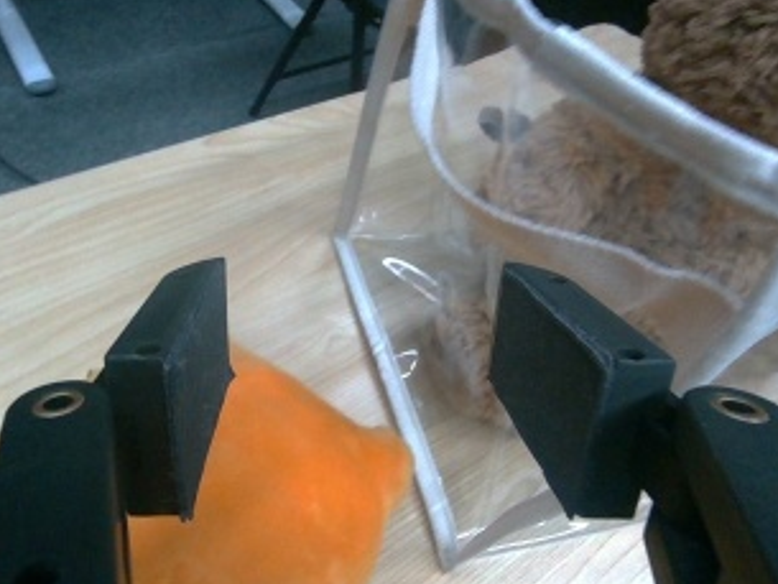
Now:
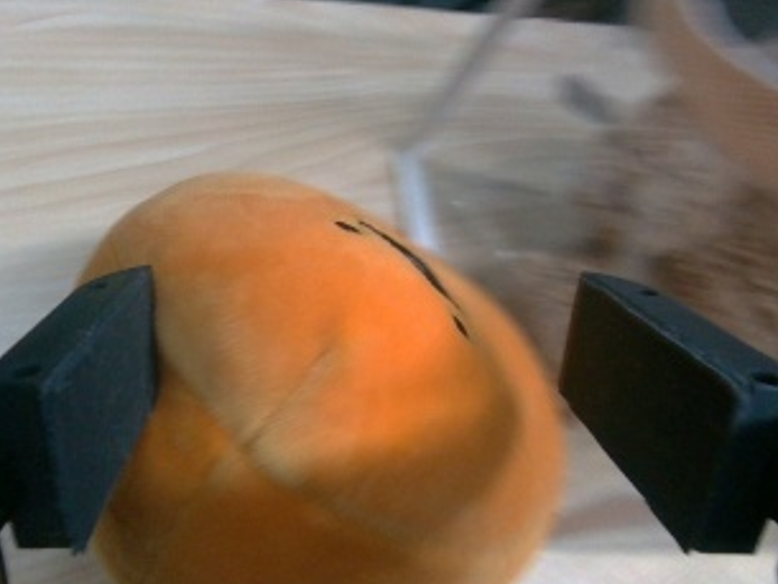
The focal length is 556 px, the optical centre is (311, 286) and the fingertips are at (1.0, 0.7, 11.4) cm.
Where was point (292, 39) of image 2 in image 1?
[229, 168]
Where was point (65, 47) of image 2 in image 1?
[53, 240]
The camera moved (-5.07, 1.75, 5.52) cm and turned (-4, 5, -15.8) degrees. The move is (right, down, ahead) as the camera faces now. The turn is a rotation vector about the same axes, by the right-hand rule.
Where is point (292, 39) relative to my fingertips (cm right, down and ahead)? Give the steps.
Same point in image 1: (229, 168)
Lens distortion: small
With the camera's turn undone = (229, 168) rotated by (4, -5, 15.8) degrees = (219, 100)
Shift in x = 219 - 292 = -73 px
Pixels from centre = 219 - 311 = -92 px
Depth = (focal length * move right - pixels from centre * move ahead) / shift = (556 * (-5.07) - (-92) * 5.52) / (-73) = (-2818.92 - (-507.84)) / (-73) = -2311.08 / (-73) = 31.7 cm
Right of the camera = (x - centre x) * depth / focal length = (292 - 311) * 31.7 / 556 = -1.1 cm
Down from the camera = (y - centre y) * depth / focal length = (39 - 286) * 31.7 / 556 = -14.1 cm
From the fingertips = (right, down, depth) - fingertips = (-1.1, -14.1, 31.7) - (1.0, 0.7, 11.4) = (-2.1, -14.8, 20.3) cm
Is that point where the fingertips would close? no
